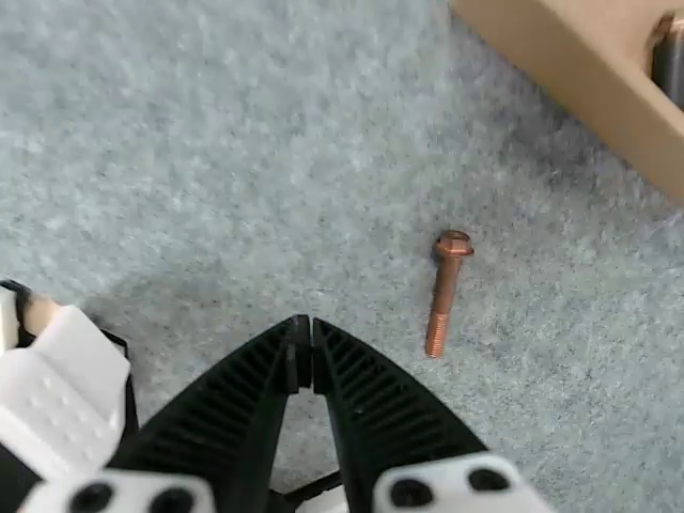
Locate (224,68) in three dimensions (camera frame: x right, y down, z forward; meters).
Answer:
(-0.046, -0.080, 0.215)

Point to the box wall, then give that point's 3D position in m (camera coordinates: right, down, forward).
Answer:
[577,80], at (0.106, -0.072, 0.207)

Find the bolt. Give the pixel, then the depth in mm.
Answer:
[446, 292], 265 mm

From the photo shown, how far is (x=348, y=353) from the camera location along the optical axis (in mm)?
113

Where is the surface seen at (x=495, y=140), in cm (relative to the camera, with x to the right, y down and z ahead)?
(8.7, -5.7, 25.4)

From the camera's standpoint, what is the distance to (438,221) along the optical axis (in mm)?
262

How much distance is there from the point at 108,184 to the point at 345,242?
117 millimetres

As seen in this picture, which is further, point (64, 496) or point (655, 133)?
point (655, 133)

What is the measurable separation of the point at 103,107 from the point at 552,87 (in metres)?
0.207

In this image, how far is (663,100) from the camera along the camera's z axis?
0.616 feet

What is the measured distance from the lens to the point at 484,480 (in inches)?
3.04

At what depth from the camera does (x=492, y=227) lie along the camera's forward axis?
269 millimetres

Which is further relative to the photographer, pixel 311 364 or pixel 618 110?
pixel 618 110

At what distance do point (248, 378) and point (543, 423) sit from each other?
0.282m

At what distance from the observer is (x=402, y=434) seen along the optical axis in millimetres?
89

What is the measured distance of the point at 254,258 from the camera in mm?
246

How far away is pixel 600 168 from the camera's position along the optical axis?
273mm

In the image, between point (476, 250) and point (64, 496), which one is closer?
point (64, 496)

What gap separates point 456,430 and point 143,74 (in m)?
0.192
